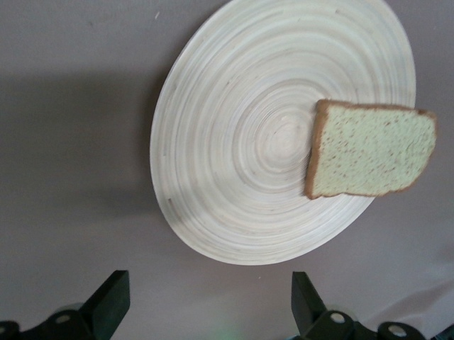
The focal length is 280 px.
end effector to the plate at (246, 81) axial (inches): 3.9
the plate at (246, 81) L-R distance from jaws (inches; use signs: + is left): -1.0
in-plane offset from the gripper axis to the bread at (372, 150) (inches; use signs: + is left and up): -6.8, 2.9
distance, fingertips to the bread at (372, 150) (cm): 24.0
